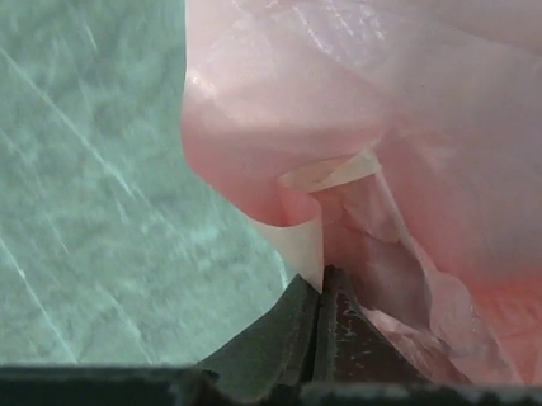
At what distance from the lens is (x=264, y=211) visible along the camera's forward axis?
0.151m

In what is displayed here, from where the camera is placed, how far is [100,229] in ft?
0.595

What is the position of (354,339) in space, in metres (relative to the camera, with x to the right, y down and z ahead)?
(0.014, 0.023, 0.090)

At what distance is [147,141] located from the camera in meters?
0.154

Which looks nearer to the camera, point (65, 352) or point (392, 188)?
point (392, 188)

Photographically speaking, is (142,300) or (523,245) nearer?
(523,245)

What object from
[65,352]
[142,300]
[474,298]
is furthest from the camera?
[65,352]

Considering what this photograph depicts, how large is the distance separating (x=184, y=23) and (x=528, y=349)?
0.127m

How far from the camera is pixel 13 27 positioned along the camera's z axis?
14.5 cm

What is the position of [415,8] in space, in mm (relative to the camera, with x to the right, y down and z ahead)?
(30, -40, 110)

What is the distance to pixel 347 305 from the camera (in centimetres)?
10.9

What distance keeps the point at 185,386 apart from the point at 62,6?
0.410ft

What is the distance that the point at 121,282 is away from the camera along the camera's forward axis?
195 mm

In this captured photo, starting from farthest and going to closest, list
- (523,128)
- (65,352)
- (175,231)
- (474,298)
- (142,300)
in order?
(65,352)
(142,300)
(175,231)
(474,298)
(523,128)

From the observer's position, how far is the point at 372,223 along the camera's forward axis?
0.459 ft

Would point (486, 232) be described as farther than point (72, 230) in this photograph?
No

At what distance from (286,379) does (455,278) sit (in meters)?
0.084

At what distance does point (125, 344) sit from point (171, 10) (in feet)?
0.447

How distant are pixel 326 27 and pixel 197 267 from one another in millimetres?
91

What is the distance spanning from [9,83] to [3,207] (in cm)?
4.9

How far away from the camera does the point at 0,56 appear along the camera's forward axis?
5.97 inches

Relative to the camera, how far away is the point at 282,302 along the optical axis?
0.368 feet

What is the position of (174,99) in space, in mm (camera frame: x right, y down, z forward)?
(-24, -26, 143)
